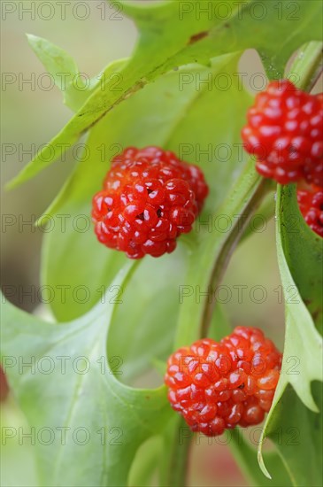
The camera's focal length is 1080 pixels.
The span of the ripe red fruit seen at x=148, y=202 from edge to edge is 13 mm.
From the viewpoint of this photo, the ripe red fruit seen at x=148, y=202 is 115 mm away.
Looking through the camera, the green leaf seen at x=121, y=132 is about 132 mm away.
